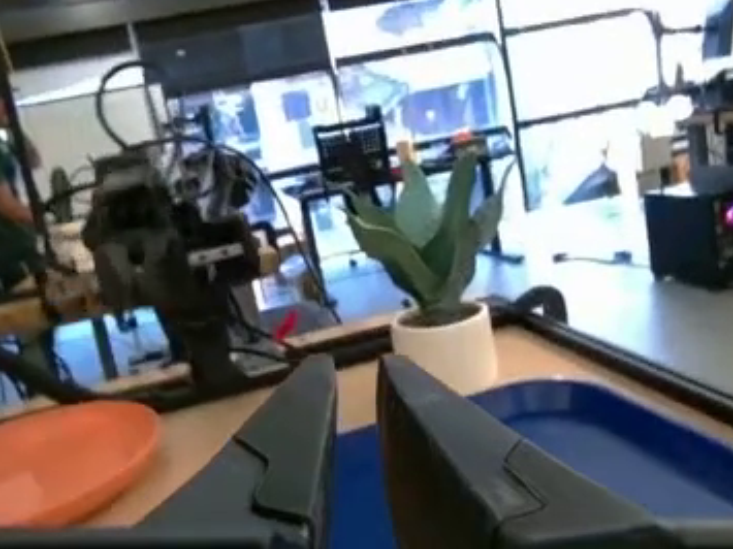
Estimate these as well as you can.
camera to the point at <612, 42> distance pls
16.4 ft

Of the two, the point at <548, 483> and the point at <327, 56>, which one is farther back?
The point at <327, 56>

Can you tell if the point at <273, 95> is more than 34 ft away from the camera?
No

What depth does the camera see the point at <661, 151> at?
15.0 ft

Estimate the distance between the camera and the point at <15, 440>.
2.1 ft

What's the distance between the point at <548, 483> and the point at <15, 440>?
2.3 ft

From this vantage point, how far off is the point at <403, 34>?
15.5 ft

